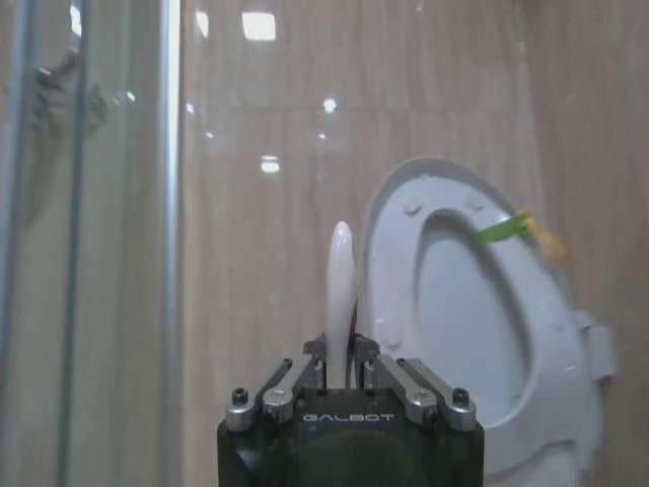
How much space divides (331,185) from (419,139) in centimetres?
29.0

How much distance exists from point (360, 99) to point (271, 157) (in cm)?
29.4

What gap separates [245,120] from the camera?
0.927 m

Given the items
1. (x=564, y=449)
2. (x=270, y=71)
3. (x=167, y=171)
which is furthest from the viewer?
(x=270, y=71)

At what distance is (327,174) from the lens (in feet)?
3.058

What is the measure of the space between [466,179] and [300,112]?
19.37 inches

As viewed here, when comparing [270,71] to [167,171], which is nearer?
[167,171]

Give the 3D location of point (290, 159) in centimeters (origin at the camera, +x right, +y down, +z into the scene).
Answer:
(-10.8, -18.9, 92.8)

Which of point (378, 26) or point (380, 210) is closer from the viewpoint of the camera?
point (380, 210)

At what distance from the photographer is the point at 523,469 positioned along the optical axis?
528 mm

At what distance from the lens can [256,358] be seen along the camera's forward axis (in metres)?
0.844

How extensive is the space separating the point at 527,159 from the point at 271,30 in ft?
2.692

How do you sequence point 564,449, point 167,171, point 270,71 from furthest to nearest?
point 270,71 > point 167,171 > point 564,449

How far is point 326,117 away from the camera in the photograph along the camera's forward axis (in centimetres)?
95.2

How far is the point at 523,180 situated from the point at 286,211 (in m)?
0.711

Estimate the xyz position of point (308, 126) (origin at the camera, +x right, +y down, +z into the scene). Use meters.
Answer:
(-0.057, -0.265, 0.946)

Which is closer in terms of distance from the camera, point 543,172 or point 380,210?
point 380,210

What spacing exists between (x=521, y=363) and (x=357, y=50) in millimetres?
759

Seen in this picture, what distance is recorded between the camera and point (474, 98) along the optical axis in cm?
100.8

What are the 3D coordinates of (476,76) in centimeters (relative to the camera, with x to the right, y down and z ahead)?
(45.8, -40.2, 101.3)

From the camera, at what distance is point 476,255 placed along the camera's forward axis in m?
0.647

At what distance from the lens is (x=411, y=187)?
0.661m

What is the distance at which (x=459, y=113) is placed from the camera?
3.279 feet
